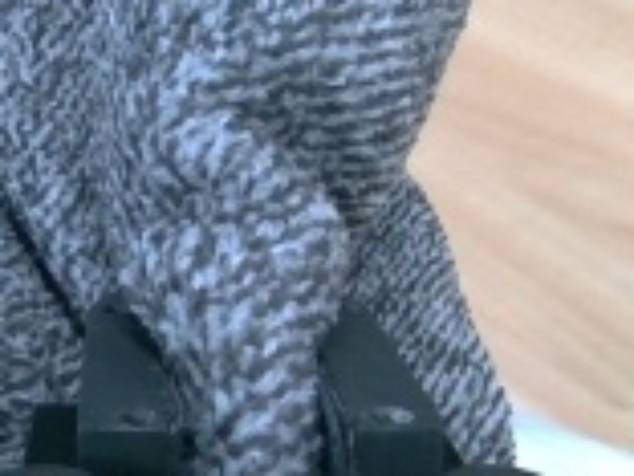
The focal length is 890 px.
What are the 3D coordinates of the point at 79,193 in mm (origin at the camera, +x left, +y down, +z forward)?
(27, -5, 99)

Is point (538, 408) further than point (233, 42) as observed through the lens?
Yes

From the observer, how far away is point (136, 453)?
7.5 cm

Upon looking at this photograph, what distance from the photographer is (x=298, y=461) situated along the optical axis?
8.1 centimetres

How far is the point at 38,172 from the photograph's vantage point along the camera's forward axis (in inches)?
3.92

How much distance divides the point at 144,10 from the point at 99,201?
2.1cm

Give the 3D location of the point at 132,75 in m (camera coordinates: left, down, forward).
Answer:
(0.019, -0.017, 0.091)

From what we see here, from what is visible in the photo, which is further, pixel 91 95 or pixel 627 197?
pixel 627 197

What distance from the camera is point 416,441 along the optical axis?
3.04 inches

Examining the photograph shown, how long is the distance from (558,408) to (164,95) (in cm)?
24.8

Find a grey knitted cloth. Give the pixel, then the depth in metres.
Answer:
(201, 103), 0.088 metres

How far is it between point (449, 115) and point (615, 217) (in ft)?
0.266

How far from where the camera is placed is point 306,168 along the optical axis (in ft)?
0.300

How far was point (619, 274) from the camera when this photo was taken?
1.108ft

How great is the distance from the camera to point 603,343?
1.054 feet

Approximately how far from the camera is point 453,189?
371 millimetres

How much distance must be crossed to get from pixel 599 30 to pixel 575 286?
136mm

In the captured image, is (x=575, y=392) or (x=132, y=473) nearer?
(x=132, y=473)
